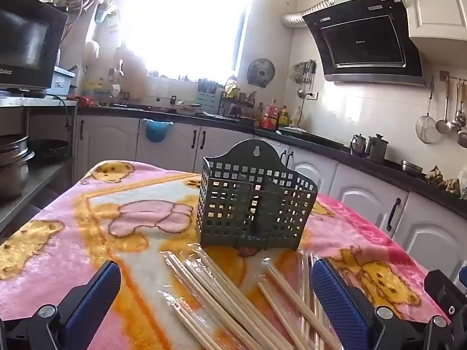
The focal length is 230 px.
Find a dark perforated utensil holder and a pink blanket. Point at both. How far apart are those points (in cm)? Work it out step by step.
Dark perforated utensil holder: pixel (253, 201), depth ≈ 34.7 cm
Pink blanket: pixel (127, 213), depth ≈ 40.2 cm
Offset in the image plane ≈ 21.5 cm
Depth offset = 40.2 − 34.7 = 5.5 cm
Straight-line distance = √(offset in the image plane² + depth offset²) = √(21.5² + 5.5²) = 22.2 cm
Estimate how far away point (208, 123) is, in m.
1.535
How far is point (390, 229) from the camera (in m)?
0.681
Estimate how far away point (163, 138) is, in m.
1.437
